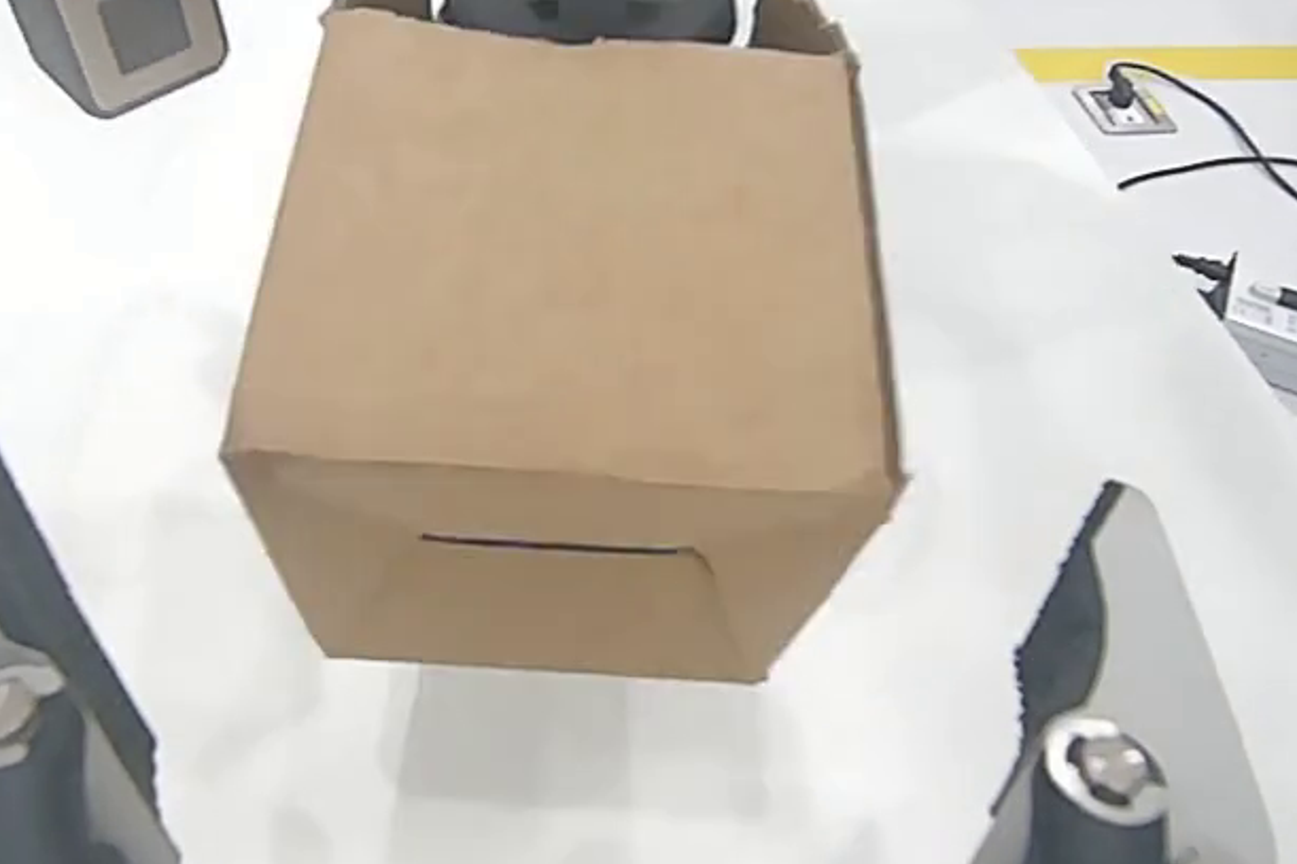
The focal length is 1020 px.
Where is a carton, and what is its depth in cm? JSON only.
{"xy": [567, 298], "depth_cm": 12.7}
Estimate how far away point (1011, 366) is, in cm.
32.9
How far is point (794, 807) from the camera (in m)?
0.230
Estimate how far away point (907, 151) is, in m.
0.408
